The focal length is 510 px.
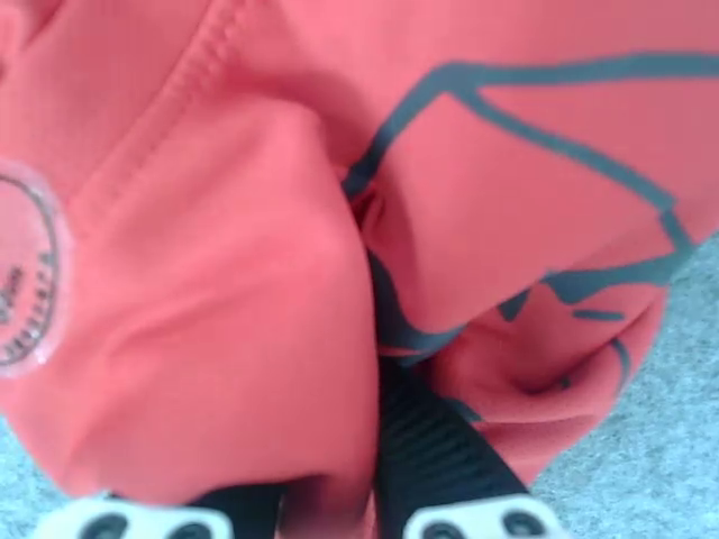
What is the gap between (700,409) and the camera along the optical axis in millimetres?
133

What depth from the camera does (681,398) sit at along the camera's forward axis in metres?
0.131

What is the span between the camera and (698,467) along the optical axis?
142 millimetres

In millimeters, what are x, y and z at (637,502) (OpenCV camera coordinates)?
(78, 68, 148)

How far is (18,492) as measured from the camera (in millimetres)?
152

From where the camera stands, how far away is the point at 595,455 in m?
0.141

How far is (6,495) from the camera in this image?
15.3cm

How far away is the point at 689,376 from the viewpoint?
0.128 meters

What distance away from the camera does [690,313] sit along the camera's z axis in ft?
0.395

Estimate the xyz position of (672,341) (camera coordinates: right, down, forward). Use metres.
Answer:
(0.073, 0.017, 0.124)

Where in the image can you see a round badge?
(23, 282)
